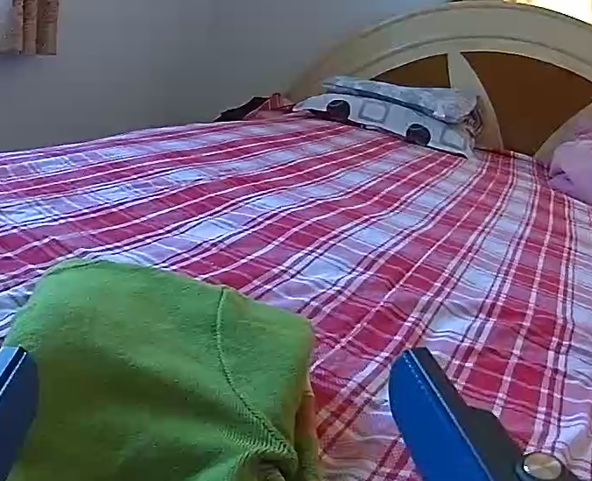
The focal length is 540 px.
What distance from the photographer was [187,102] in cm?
234.4

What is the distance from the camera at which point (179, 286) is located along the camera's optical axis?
0.42 m

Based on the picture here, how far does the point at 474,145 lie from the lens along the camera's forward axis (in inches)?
73.71

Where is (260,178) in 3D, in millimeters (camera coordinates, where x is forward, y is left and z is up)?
(978, 64, 113)

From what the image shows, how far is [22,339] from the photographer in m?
0.30

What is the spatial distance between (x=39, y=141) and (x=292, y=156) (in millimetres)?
1023

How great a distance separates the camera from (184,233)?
668 millimetres

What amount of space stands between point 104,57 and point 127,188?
1.28m

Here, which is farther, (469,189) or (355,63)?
(355,63)

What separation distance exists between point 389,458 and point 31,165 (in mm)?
717

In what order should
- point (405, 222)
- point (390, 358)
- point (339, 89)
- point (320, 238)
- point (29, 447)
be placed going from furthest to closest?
1. point (339, 89)
2. point (405, 222)
3. point (320, 238)
4. point (390, 358)
5. point (29, 447)

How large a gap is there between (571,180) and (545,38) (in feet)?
1.97

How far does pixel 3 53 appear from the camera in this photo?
146.2 cm

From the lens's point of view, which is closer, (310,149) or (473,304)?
(473,304)

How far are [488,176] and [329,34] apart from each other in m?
1.06

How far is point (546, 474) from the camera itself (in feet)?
0.26

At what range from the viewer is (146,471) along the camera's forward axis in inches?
10.48

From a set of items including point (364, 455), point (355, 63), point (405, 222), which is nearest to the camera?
point (364, 455)

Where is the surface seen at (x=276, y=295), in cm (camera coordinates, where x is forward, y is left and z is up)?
(56.6, 2.0, -5.8)

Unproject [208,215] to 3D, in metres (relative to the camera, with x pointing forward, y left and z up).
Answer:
(0.741, 0.121, 0.035)

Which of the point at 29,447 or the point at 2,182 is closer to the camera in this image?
the point at 29,447

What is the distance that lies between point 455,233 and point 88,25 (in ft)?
4.91

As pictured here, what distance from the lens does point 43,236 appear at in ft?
1.87
